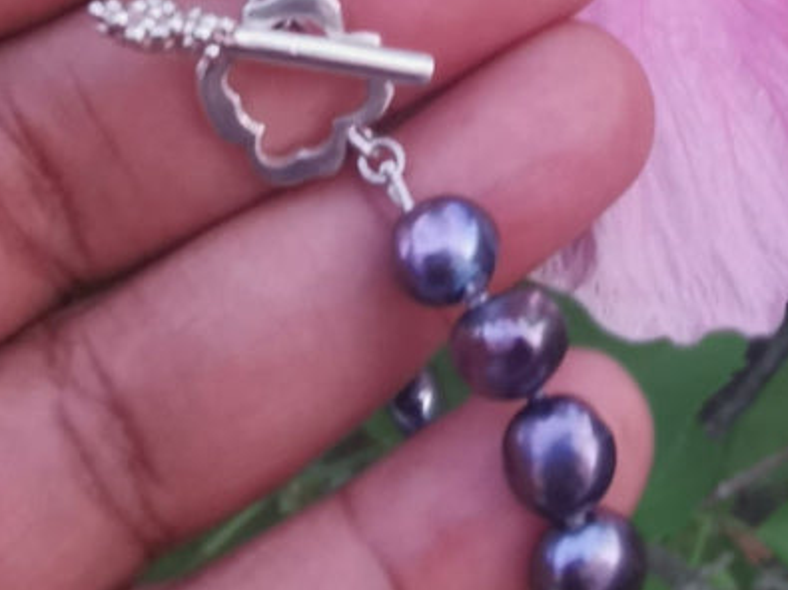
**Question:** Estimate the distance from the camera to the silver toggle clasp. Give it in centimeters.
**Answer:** 23.3 centimetres

